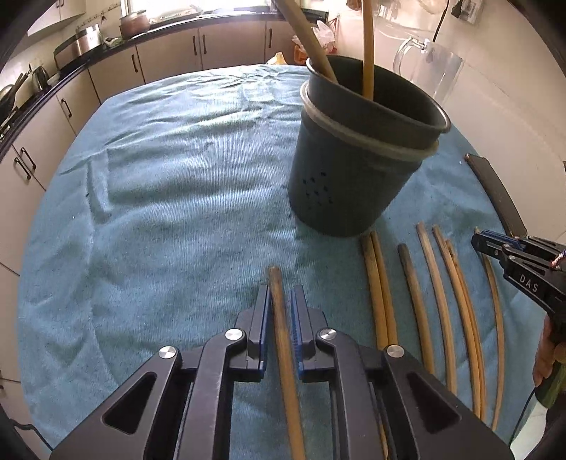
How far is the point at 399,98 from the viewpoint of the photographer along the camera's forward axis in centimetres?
10.6

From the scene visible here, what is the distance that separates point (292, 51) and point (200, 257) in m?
1.359

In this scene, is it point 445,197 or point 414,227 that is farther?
point 445,197

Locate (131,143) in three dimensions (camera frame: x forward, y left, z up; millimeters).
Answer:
(191, 174, 107)

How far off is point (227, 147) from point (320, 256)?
0.133 meters

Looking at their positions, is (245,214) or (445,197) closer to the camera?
(245,214)

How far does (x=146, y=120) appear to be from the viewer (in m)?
0.215

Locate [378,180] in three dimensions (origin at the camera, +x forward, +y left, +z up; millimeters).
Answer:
(101, -50, 28)

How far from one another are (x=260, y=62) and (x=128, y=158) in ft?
4.047

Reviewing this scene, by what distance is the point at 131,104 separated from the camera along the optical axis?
243mm

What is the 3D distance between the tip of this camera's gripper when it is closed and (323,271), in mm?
31

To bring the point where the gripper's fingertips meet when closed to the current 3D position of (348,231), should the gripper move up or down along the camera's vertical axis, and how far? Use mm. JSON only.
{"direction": "up", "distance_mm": 38}

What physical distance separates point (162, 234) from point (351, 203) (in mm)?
130

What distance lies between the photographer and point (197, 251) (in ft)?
0.456

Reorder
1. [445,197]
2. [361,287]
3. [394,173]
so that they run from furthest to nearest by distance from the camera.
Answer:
[445,197], [361,287], [394,173]

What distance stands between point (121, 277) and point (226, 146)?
148 mm

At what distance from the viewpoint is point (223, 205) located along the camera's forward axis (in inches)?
6.19

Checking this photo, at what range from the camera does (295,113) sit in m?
0.230

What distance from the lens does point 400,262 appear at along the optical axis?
0.148 meters

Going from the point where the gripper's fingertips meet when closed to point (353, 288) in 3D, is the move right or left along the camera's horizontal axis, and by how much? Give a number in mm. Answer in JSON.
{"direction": "right", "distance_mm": 48}

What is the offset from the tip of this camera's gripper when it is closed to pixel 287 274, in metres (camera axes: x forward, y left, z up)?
(0.006, -0.004, 0.010)

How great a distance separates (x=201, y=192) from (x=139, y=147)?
0.113m

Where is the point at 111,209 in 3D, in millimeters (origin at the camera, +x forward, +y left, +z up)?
(148, 150, 23)

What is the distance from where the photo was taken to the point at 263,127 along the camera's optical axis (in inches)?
8.27

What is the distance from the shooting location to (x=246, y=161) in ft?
0.600

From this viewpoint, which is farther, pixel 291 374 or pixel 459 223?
pixel 459 223

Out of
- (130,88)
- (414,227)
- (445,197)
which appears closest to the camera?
(414,227)
